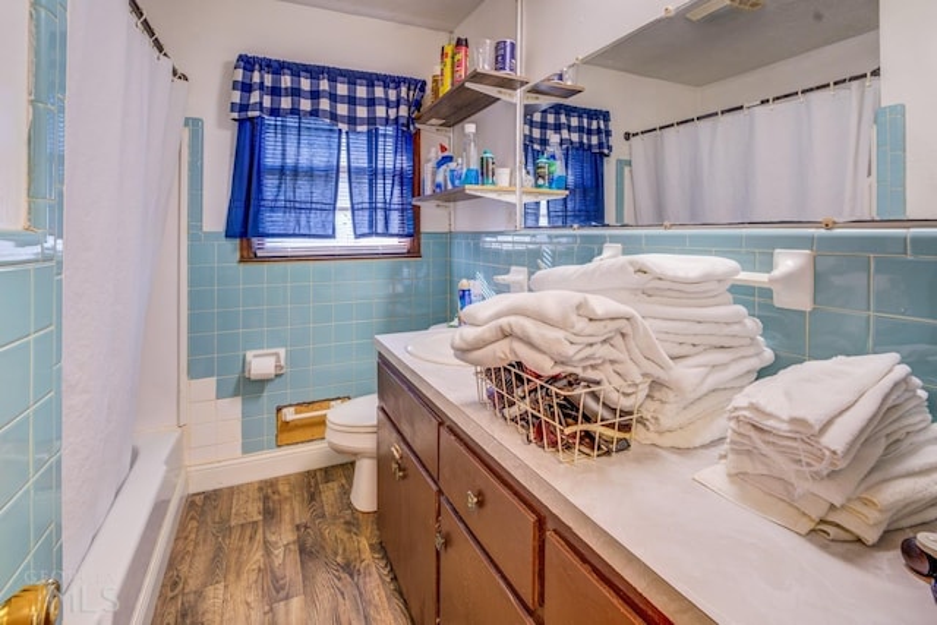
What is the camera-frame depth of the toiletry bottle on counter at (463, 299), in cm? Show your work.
Opposite edges: (463, 278), (462, 324)
Physical span parallel to the image plane ~ 20.1 cm
Span in the image = sqrt((463 - 462)**2 + (324 - 278)**2) = 46 px
Focal length ~ 500 px
Distance from the camera = focal length * physical span / span in the image = 500 * 20.1 / 46 = 218.5 cm
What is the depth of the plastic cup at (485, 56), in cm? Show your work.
Opposite edges: (484, 38), (483, 70)
Physical span parallel to the image plane ~ 12.8 cm
Span in the image = sqrt((484 - 483)**2 + (70 - 38)**2) = 32 px
Distance from the camera = focal length * physical span / span in the image = 500 * 12.8 / 32 = 200.0 cm
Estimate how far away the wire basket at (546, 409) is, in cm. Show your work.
Opposite edges: (477, 381), (637, 418)
Physical span parallel to the image plane ~ 27.5 cm
Span in the image = sqrt((637 - 477)**2 + (418 - 381)**2) = 164 px
Distance from the camera = focal length * physical span / span in the image = 500 * 27.5 / 164 = 83.8 cm
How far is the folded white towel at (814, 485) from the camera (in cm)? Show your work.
Opposite edges: (722, 459), (881, 458)
Physical span parallel to the image plane ~ 18.9 cm
Span in the image = sqrt((881 - 722)**2 + (459 - 458)**2) = 159 px
Distance from the camera = focal length * physical span / span in the image = 500 * 18.9 / 159 = 59.4 cm
